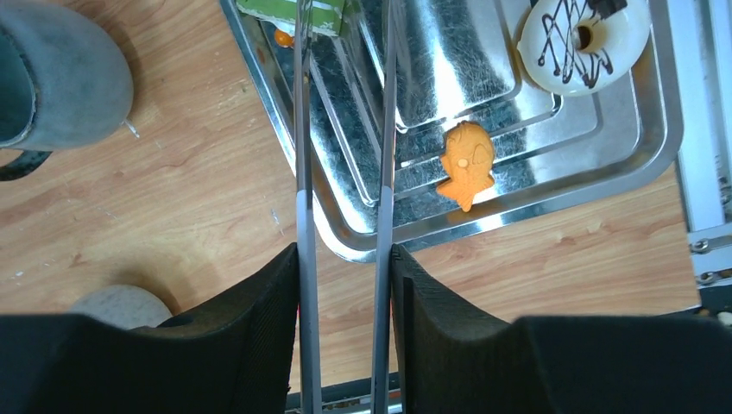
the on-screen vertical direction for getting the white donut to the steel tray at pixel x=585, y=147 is down
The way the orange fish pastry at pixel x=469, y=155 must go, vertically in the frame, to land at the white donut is up.
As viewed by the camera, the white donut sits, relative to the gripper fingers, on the right.
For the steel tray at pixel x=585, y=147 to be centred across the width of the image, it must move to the left.
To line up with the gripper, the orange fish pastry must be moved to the left in this image.
